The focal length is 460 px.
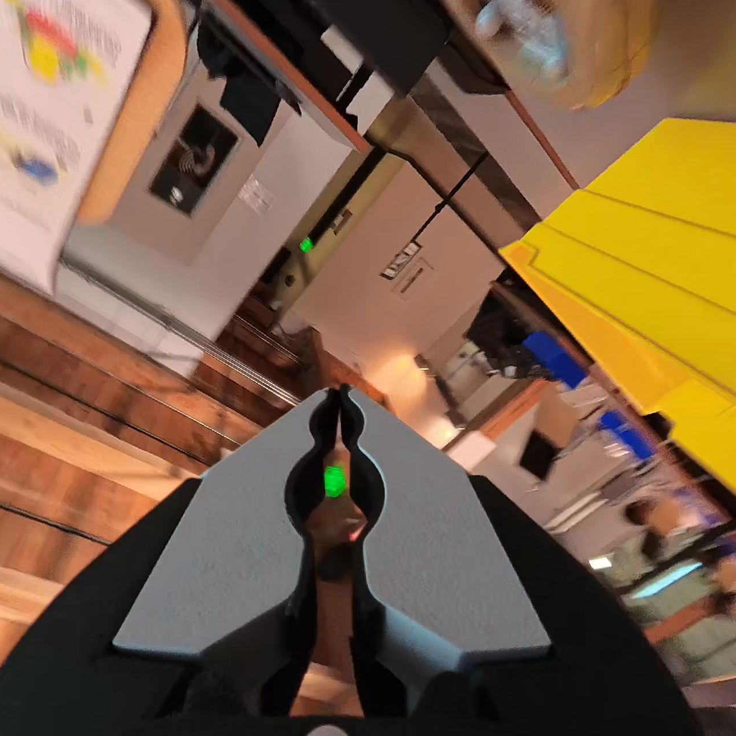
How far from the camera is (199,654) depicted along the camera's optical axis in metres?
0.057

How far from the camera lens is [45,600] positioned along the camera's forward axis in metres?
2.058

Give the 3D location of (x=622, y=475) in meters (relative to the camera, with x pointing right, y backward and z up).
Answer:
(2.052, -3.815, -0.927)

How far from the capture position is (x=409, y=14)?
1.330ft

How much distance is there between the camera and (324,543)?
407.4 cm

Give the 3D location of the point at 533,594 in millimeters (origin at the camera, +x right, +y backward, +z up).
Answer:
(25, -69, -36)

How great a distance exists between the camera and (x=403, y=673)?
0.066m

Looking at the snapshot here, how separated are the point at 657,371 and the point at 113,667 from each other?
0.418m

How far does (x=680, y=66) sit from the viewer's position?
0.818 feet

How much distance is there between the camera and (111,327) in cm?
465.1

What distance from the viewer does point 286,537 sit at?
7.8cm

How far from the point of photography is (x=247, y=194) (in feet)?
14.455

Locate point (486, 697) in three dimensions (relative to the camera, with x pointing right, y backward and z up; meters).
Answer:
(0.015, -0.055, -0.043)
